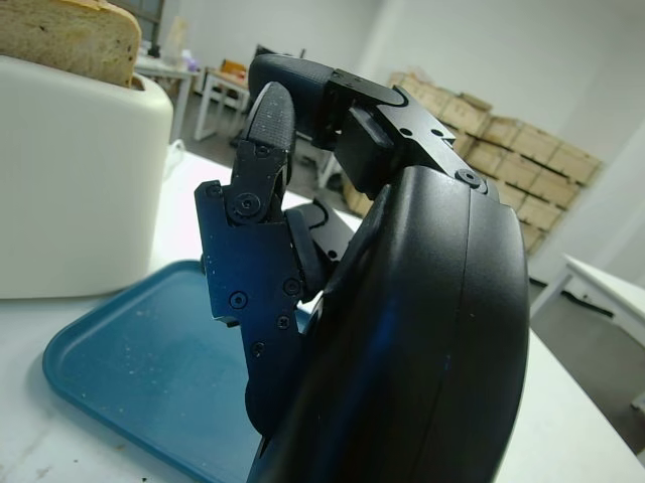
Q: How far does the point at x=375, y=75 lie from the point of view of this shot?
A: 112.6in.
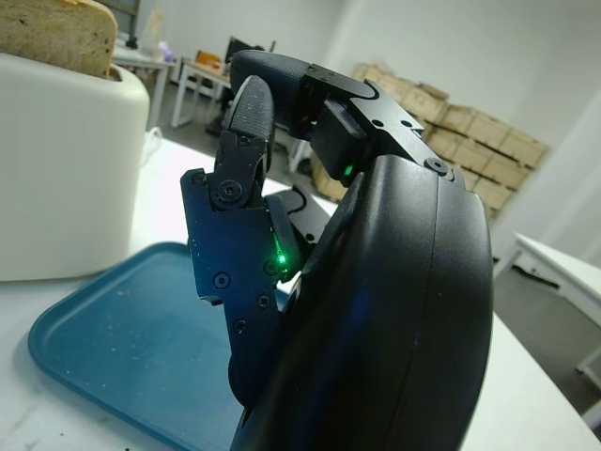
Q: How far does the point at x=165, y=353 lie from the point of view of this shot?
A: 8.0in.
